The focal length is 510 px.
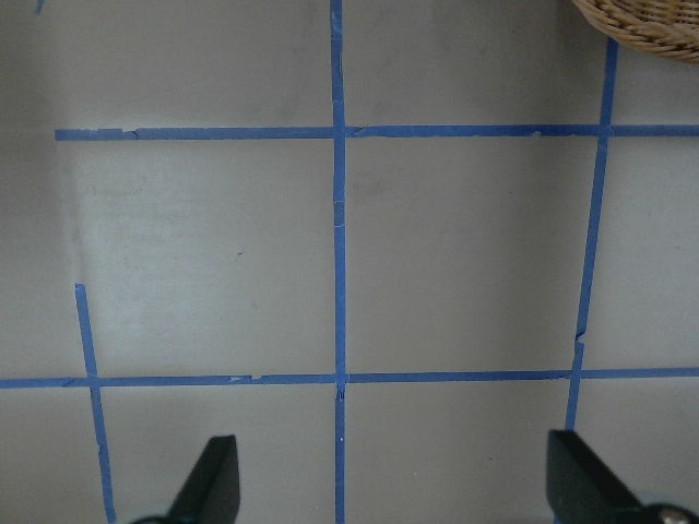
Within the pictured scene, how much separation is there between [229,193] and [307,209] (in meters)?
0.07

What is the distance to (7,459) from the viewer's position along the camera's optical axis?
1.726 feet

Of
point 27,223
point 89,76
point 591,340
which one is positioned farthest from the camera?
point 591,340

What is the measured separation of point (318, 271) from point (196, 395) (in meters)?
0.18

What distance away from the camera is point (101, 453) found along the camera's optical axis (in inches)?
20.74

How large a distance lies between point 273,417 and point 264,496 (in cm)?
9.5

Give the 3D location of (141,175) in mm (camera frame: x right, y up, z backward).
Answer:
(-189, 78, -458)

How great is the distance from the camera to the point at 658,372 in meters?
0.52

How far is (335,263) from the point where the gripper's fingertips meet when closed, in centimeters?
32.7

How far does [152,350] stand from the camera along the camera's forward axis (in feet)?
1.64

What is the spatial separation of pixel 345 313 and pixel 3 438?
378mm

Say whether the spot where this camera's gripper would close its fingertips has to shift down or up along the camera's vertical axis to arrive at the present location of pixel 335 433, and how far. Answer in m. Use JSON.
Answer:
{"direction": "down", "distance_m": 0.121}

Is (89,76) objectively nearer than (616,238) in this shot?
Yes

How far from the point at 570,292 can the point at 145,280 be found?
16.07 inches

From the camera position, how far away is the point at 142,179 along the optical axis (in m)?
0.46

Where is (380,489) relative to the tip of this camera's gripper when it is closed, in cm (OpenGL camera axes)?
(1.9, -18.6, -38.4)

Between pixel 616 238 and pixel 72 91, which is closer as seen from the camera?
pixel 72 91

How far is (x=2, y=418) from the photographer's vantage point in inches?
20.25

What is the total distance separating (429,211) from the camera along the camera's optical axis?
18.53 inches

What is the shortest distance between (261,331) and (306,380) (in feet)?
0.22

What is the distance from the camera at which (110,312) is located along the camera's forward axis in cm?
48.9

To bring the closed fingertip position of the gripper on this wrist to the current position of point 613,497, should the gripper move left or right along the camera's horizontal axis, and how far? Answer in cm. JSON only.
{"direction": "right", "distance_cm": 4.5}

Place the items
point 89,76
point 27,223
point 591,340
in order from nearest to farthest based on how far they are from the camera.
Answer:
1. point 89,76
2. point 27,223
3. point 591,340

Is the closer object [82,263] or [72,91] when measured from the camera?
[72,91]

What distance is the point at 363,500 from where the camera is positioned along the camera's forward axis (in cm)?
54.7

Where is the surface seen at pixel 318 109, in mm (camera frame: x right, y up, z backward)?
(-29, 134, -446)

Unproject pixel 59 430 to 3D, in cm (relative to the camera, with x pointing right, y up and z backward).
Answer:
(-30.0, -17.3, -51.9)
